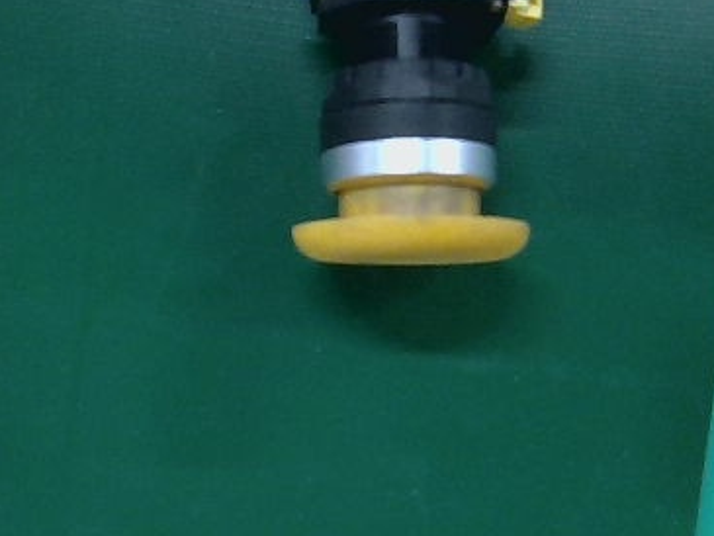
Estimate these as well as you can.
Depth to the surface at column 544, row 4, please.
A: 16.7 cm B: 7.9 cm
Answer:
A
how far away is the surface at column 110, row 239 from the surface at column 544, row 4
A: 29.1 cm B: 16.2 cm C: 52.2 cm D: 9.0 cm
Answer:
D
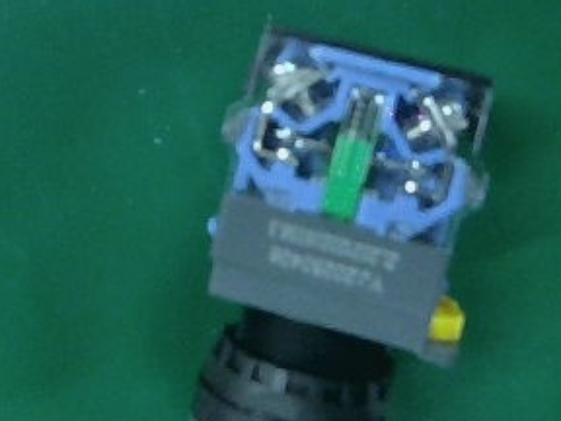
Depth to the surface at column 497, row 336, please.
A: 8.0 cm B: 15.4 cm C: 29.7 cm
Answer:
B
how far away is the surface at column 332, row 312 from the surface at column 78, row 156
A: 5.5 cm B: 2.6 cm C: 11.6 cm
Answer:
A
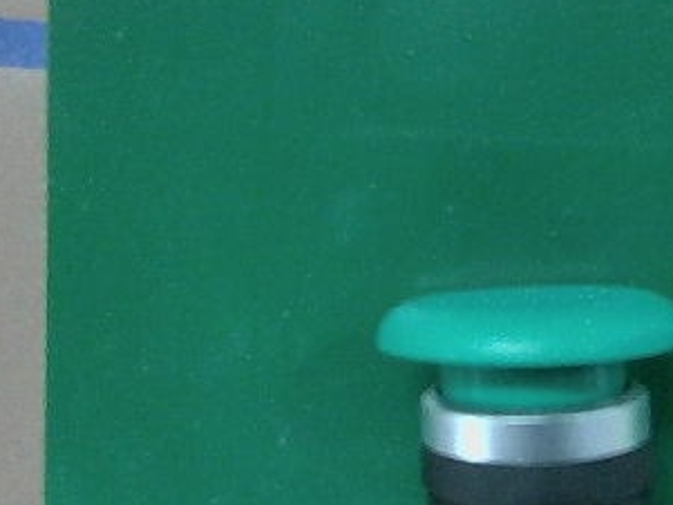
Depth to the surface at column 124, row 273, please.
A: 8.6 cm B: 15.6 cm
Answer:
B
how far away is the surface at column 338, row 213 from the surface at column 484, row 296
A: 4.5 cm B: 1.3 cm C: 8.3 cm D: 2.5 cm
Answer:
D
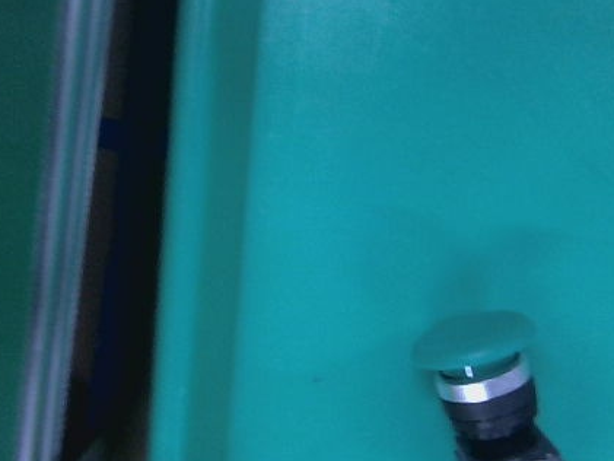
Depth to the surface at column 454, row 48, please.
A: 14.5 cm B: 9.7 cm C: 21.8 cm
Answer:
C
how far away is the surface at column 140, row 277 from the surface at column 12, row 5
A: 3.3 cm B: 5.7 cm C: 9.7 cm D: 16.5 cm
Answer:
C
